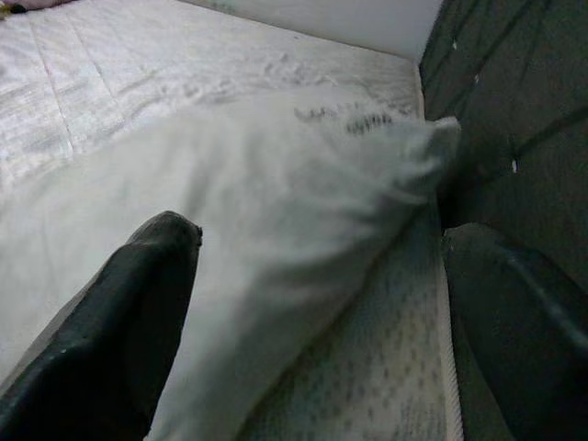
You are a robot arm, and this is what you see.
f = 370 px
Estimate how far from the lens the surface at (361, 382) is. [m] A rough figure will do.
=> 0.35 meters
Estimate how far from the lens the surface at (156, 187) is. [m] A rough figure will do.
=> 0.29 meters
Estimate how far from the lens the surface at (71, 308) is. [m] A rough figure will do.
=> 0.06 meters
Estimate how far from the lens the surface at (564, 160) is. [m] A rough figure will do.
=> 0.30 meters
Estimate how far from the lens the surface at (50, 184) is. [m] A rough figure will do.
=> 0.30 meters
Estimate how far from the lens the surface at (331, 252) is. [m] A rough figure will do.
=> 0.31 meters
